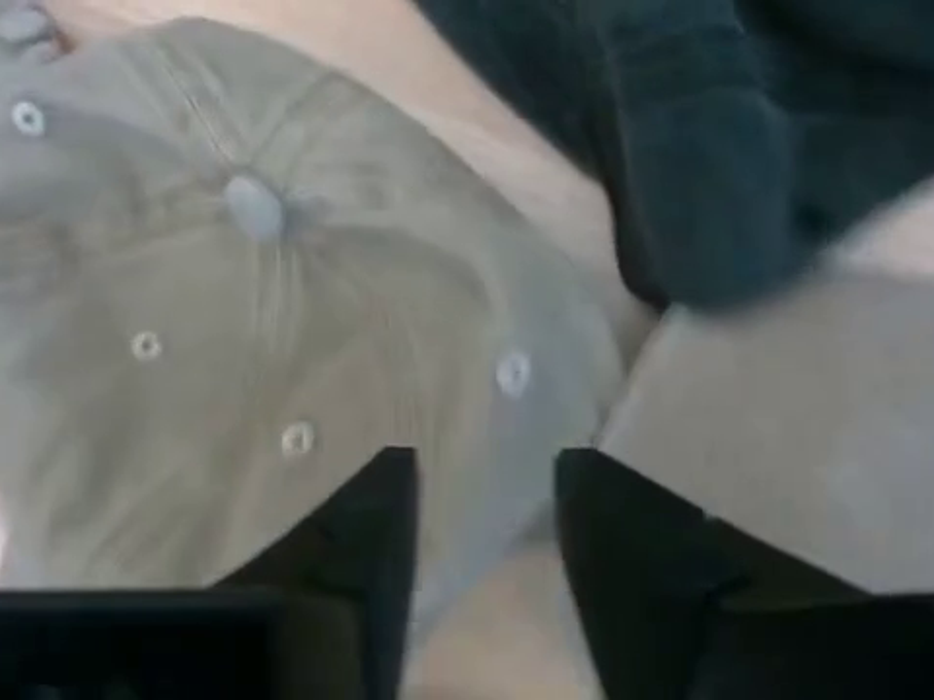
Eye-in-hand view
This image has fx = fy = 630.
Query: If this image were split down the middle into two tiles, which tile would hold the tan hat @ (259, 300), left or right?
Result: Left.
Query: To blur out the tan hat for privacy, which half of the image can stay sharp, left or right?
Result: Right.
